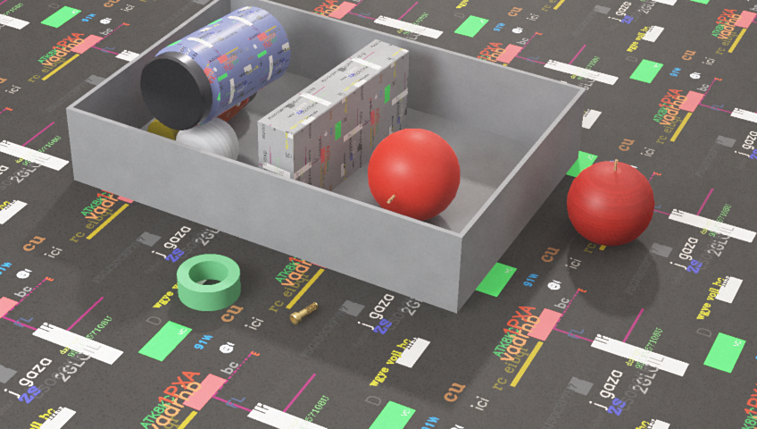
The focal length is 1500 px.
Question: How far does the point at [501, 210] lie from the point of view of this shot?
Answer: 1.22 metres.

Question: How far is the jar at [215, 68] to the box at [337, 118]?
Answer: 0.11 metres.

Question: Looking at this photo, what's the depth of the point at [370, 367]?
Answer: 1.14 metres.

